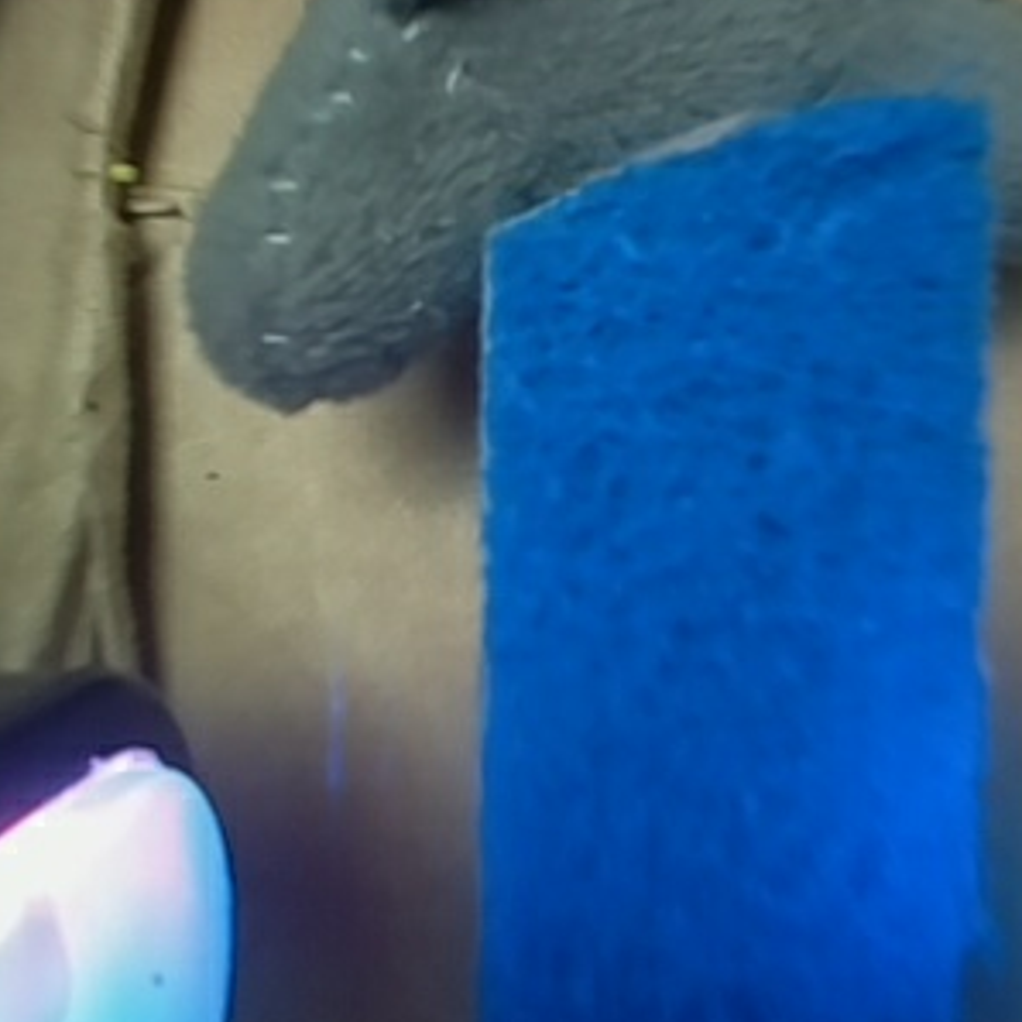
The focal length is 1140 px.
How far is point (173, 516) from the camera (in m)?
0.091
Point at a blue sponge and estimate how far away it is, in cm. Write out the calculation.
Location: (735, 334)
Edge pixels: (487, 626), (974, 629)
Apparent size = sqrt((974 - 487)**2 + (629 - 626)**2) = 487 px
Physical size ~ 2.4 cm
Distance from the camera = focal length * physical size / apparent size = 1140 * 2.4 / 487 = 5.6 cm
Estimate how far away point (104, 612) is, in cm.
8.8
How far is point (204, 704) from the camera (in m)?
0.089
